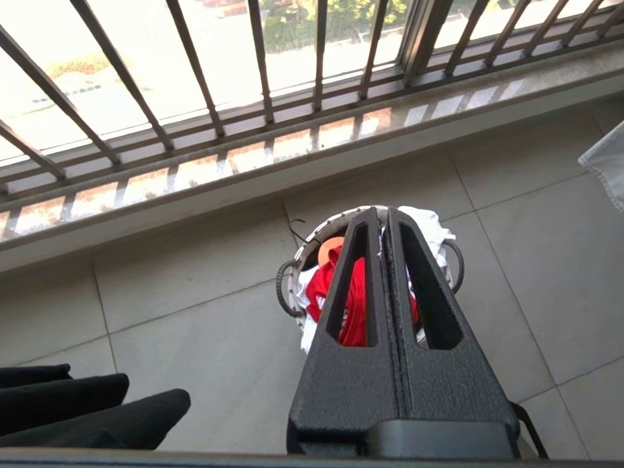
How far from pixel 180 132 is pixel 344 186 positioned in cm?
57.5

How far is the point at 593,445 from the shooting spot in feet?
3.973

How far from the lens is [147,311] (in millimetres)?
1328

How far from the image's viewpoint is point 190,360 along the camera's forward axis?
128.6 centimetres

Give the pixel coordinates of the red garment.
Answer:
[352, 301]

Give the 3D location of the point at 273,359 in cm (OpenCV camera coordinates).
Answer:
(-11.7, 38.2, 128.5)

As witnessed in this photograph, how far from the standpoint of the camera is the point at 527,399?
1.248 metres

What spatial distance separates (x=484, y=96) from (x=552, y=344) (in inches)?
32.08

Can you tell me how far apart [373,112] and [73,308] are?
1077 millimetres

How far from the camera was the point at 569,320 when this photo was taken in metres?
1.319

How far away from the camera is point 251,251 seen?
138.4 cm

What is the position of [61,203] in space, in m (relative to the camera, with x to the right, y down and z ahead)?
(-0.639, -0.078, 1.125)

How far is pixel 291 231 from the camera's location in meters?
1.404

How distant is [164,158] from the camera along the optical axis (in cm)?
112.2

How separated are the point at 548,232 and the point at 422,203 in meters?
0.449

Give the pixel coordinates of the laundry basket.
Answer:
[291, 286]
